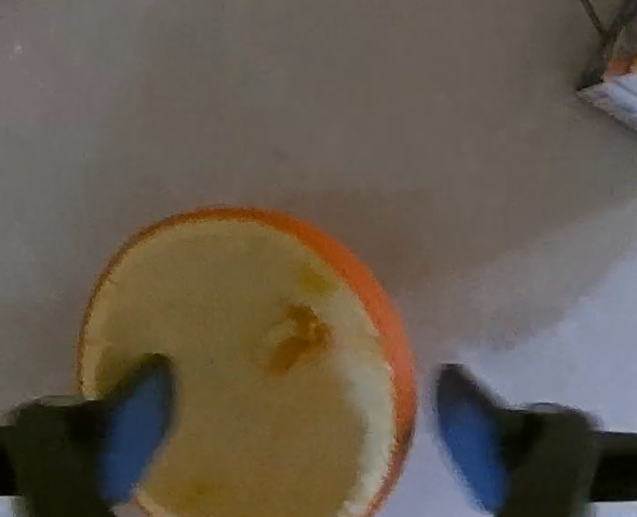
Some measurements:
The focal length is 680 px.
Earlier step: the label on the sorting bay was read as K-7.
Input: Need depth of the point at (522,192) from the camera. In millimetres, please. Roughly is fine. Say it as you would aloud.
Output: One hundred seventy-one millimetres.
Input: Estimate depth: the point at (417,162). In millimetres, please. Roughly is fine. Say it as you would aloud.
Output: One hundred seventy-one millimetres.
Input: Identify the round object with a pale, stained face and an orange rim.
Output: It looks like a piece of citrus peel, probably half of a hollowed-out orange, though the blur makes it hard to be certain.
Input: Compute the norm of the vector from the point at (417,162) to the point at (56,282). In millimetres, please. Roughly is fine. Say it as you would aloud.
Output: Ninety-nine millimetres.
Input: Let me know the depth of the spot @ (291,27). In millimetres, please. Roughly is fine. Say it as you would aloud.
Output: One hundred sixty-seven millimetres.
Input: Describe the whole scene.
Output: A round, pale object with an orange rim and a brownish-orange mark lies on a plain greyish surface. Two dark gripper fingers with blue pads reach in from the lower left and lower right, the left one overlapping the round object. Part of another item with dark, orange and whitish areas shows at the upper right edge, and a shadow falls across the surface.
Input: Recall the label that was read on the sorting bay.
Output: The sorting bay's label was read as K-7.
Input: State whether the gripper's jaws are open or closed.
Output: The gripper's jaws are open, with a gap between them.
